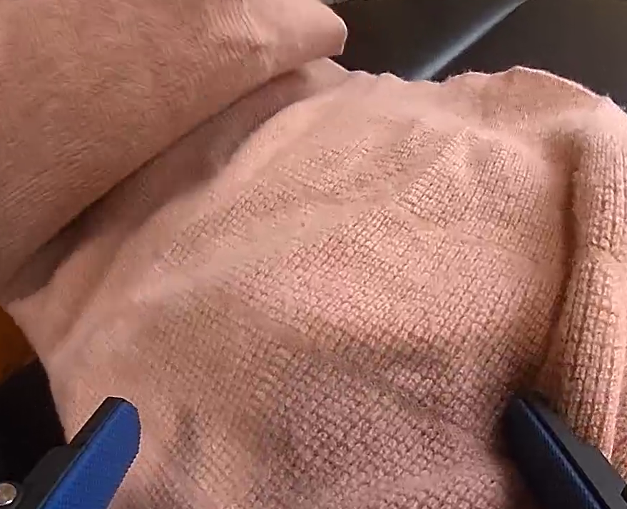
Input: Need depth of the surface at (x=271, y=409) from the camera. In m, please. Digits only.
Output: 0.112
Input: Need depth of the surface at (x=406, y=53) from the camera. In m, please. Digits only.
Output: 0.356
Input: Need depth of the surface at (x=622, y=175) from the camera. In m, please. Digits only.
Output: 0.111
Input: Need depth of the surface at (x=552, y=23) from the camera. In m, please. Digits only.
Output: 0.308
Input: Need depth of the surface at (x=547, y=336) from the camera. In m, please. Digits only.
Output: 0.103
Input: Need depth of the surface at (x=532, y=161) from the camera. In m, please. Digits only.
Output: 0.132
